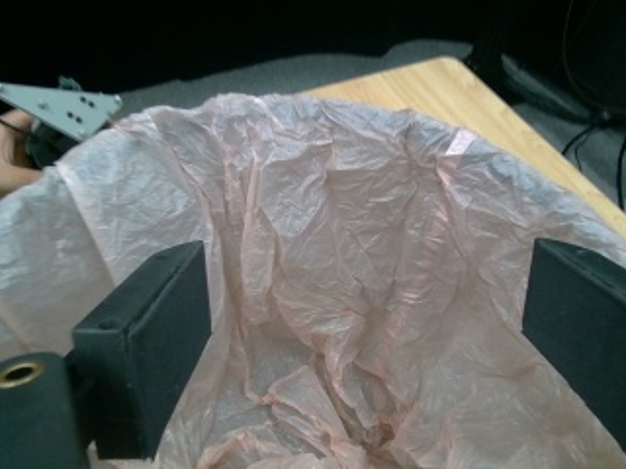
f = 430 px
With the spot at (149, 442) set to zero depth, the spot at (323, 219) sits at 12 cm.
The spot at (623, 161) appears at a camera distance of 145 cm.
The range from the camera to the spot at (478, 219) is 17 cm.
Measured from the camera, the spot at (286, 276) is 20 cm away.
The nearer to the camera, of the spot at (53, 180) and the spot at (265, 280), is the spot at (53, 180).
